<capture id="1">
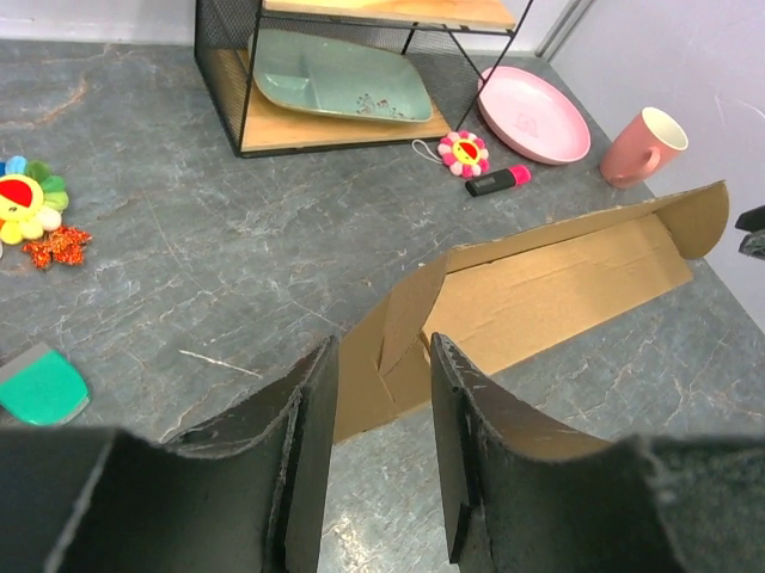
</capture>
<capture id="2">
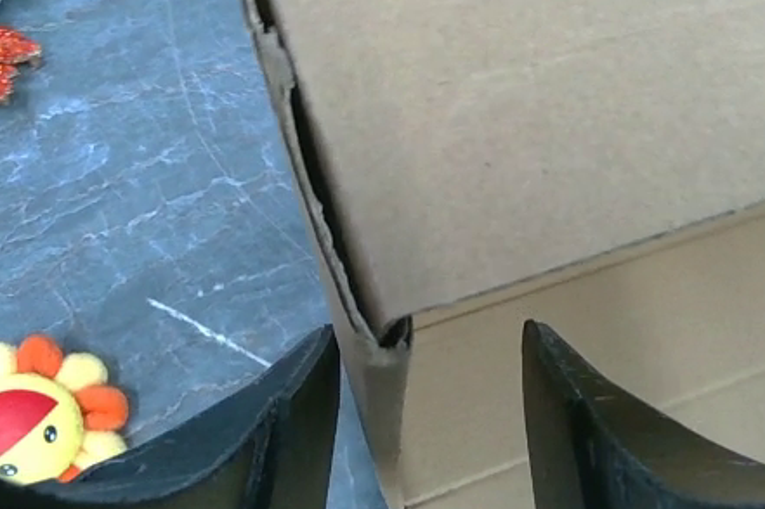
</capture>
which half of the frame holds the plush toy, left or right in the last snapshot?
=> left
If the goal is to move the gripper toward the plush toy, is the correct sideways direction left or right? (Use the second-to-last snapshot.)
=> left
